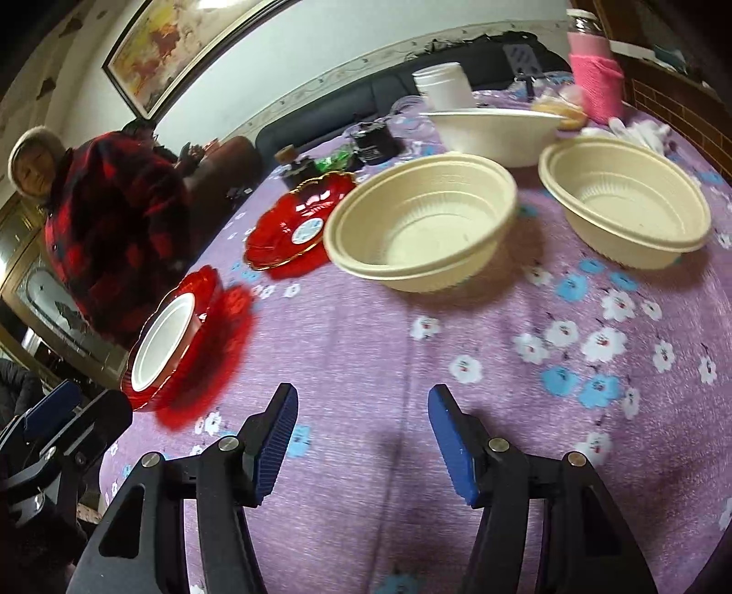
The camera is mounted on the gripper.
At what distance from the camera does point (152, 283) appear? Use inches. about 21.3 in
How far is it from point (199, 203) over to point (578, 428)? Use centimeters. about 165.3 cm
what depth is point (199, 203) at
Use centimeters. about 125.0 cm
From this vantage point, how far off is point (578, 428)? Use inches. about 3.8 in
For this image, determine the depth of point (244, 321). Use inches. about 11.0 in
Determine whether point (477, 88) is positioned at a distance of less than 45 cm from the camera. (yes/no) no
